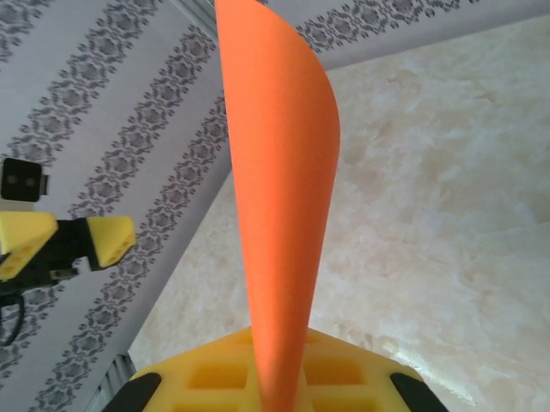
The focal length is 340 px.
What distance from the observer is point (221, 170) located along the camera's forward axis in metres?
0.786

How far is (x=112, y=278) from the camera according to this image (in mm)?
691

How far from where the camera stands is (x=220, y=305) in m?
0.553

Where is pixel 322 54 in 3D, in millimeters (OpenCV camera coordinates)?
(94, -307, 665)

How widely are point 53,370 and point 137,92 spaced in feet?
1.879

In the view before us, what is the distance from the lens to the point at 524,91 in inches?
14.33

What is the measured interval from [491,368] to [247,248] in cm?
29.9

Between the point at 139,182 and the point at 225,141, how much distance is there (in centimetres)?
21.5

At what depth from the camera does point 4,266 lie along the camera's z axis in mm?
247

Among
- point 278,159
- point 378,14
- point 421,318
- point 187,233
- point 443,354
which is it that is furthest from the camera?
point 187,233

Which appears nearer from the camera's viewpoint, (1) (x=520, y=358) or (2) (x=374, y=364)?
(2) (x=374, y=364)

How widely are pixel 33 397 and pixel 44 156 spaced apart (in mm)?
462

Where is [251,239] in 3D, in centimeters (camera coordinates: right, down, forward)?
(-0.4, 0.5, 6.0)

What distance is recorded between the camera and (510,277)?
29.0 centimetres

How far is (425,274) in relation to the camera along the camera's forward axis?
1.124 feet

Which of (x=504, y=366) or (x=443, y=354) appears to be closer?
(x=504, y=366)

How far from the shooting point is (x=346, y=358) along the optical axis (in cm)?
7.0

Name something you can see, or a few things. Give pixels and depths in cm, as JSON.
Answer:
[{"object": "patterned wall", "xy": [155, 154], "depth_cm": 70.5}, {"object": "sheet", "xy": [279, 215], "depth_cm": 5.7}]
